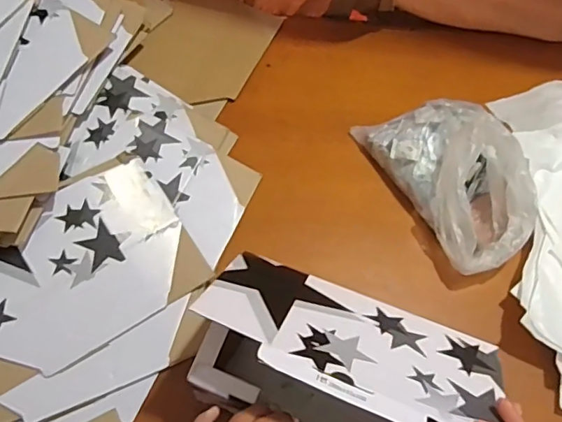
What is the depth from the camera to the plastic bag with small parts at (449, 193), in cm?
68.3
